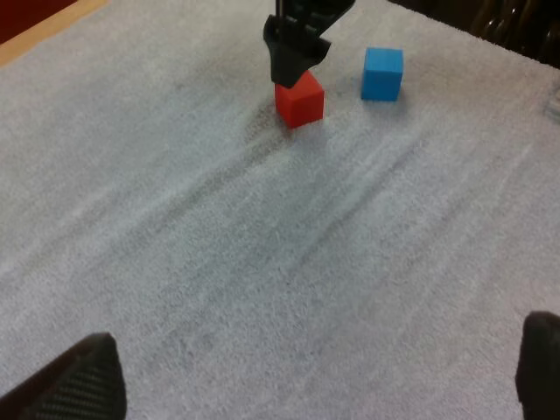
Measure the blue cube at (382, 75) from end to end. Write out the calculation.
Real span ≈ 5.1 cm
Edge pixels: (380, 99), (385, 49)
Span in the image = √((385 − 380)² + (99 − 49)²) = 50 px
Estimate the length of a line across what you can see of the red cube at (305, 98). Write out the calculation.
Real span ≈ 5.2 cm
Edge pixels: (278, 111), (323, 90)
Span in the image = √((323 − 278)² + (111 − 90)²) = 50 px
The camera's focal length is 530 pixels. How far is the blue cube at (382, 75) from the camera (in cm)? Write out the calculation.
Depth = focal length × real span ÷ span in the image = 530 × 5.1 ÷ 50 = 54.1 cm
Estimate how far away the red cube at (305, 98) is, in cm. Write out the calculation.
Depth = focal length × real span ÷ span in the image = 530 × 5.2 ÷ 50 = 55.1 cm
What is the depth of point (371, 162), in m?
0.52
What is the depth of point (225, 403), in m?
0.37
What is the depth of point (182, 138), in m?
0.54
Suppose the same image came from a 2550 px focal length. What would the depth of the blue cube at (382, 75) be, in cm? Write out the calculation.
Depth = focal length × real span ÷ span in the image = 2550 × 5.1 ÷ 50 = 260.1 cm
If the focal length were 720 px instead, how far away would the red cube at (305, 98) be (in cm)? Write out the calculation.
Depth = focal length × real span ÷ span in the image = 720 × 5.2 ÷ 50 = 74.9 cm
